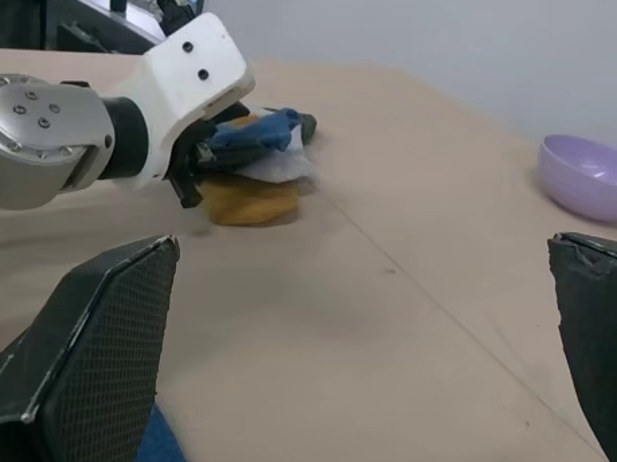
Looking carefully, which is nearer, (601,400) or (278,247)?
(601,400)

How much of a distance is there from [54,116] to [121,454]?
21.3cm

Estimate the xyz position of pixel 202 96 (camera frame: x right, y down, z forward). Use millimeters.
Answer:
(-54, -69, 267)

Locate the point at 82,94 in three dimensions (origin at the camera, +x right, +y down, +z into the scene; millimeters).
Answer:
(-114, -69, 263)

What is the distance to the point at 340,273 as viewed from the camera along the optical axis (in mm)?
356

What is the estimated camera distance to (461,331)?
0.331 m

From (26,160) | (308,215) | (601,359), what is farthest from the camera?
(308,215)

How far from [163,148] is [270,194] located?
0.418 feet

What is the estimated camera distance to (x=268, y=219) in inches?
15.22

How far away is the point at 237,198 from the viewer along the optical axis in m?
0.383

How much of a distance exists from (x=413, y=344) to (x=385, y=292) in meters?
0.046

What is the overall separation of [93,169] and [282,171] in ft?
0.562

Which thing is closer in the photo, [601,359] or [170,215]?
[601,359]

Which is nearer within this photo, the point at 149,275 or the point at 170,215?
the point at 149,275

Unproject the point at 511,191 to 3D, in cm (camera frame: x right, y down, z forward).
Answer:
(20.3, -4.0, 52.7)

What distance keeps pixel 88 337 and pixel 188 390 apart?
19.8cm

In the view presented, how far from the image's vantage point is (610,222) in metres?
0.496

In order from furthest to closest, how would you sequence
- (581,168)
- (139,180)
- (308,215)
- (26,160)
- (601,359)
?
1. (581,168)
2. (308,215)
3. (139,180)
4. (26,160)
5. (601,359)

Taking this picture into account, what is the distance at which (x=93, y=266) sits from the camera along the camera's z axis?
0.078 meters

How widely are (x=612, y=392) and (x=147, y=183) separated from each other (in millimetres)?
262

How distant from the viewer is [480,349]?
32.0cm

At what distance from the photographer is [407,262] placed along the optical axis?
382mm

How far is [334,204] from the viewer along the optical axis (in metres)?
0.428
